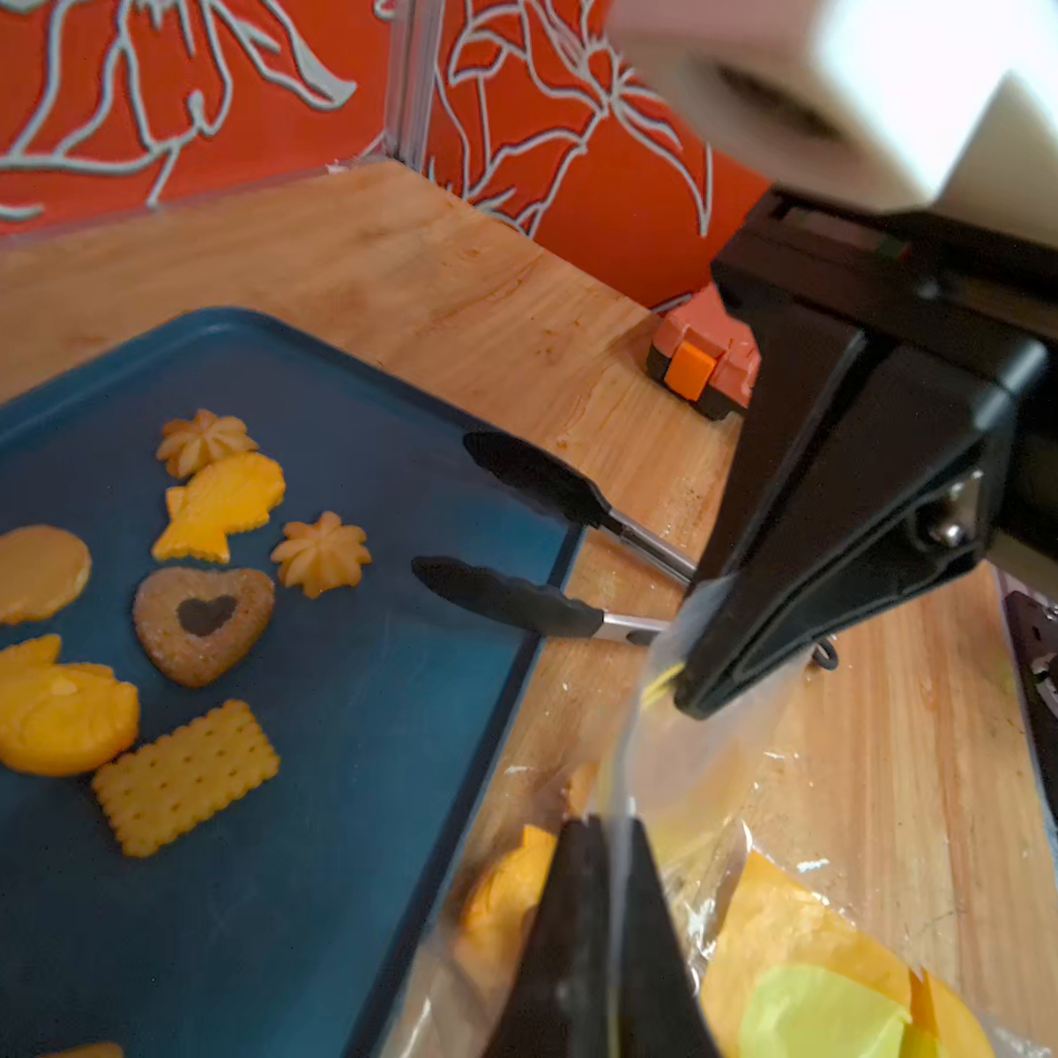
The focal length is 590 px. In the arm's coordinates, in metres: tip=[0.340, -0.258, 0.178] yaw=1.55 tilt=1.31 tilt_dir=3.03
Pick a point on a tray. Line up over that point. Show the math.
Tray: at (352, 732)
Spot straight below the gripper: (460, 1030)
Gap right in the picture ≈ -0.061 m
Gap up in the picture ≈ 0.087 m
Picture right, in the arm's axes = (cos(yaw), sin(yaw)) = (cos(1.55), sin(1.55)) = (0.021, 1.000)
Picture up, in the arm's axes = (-sin(yaw), cos(yaw)) = (-1.000, 0.021)
Move = gap right × picture right + gap up × picture up = -0.061 × (0.021, 1.000) + 0.087 × (-1.000, 0.021) = (-0.088, -0.059) m
Target = tip + move = (0.340, -0.258) + (-0.088, -0.059) = (0.252, -0.317) m
Distance to move = √((-0.088)² + (-0.059)²) = 0.106 m
Lined up before the move (within 0.02 m)? 0.106 ≥ 0.02, so no
